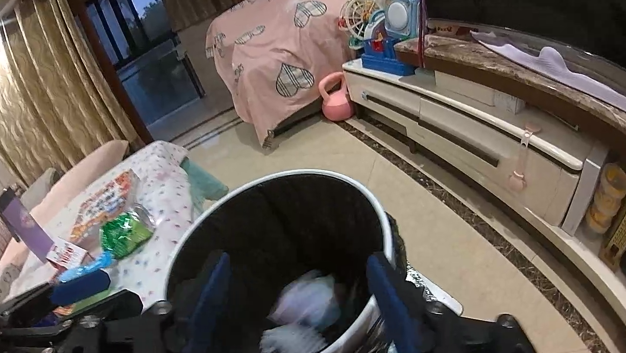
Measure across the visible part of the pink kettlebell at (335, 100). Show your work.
Physical size ~ 27.0 cm
Edges: (328, 74), (341, 121)
Size in pixels = sqrt((341 - 328)**2 + (121 - 74)**2) = 49 px
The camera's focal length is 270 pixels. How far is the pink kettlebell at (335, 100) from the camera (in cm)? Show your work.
Distance = focal length * physical size / size in pixels = 270 * 27.0 / 49 = 148.8 cm
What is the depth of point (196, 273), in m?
0.25
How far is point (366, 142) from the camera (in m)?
1.22
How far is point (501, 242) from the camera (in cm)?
59.4
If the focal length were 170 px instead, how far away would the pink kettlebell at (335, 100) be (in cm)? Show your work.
Distance = focal length * physical size / size in pixels = 170 * 27.0 / 49 = 93.7 cm
